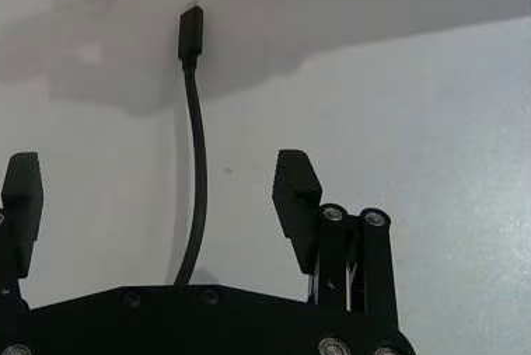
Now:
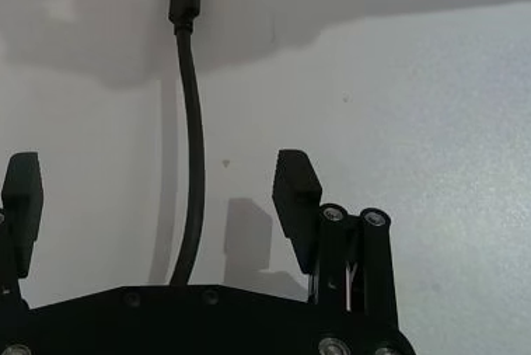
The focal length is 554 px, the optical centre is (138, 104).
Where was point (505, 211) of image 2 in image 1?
[461, 199]
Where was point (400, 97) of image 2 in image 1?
[371, 111]
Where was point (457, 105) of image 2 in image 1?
[421, 115]
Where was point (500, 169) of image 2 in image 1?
[457, 165]
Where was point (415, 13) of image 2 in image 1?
[385, 40]
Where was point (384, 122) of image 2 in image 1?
[358, 132]
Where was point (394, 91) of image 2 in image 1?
[367, 106]
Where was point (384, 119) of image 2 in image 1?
[358, 130]
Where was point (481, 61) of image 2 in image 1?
[442, 77]
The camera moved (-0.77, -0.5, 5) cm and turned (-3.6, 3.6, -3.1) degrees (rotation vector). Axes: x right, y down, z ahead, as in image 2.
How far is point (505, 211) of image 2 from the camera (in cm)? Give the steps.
Match in image 1: (461, 199)
Lens distortion: small
With the camera's turn undone = (461, 199) rotated by (3.6, -3.6, 3.1) degrees = (409, 177)
Shift in x = 409 - 505 = -96 px
Pixels from centre = 409 - 138 = 271 px
Depth = (focal length · move right - pixels from centre · move ahead) / shift = (554 · (-0.77) - 271 · 5) / (-96) = (-426.58 - 1355) / (-96) = -1781.58 / (-96) = 18.6 cm
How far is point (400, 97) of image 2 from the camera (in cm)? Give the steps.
Match in image 1: (371, 111)
Lens distortion: small
With the camera's turn undone = (371, 111) rotated by (3.6, -3.6, 3.1) degrees = (331, 88)
Shift in x = 331 - 400 = -69 px
Pixels from centre = 331 - 138 = 193 px
Depth = (focal length · move right - pixels from centre · move ahead) / shift = (554 · (-0.77) - 193 · 5) / (-69) = (-426.58 - 965) / (-69) = -1391.58 / (-69) = 20.2 cm
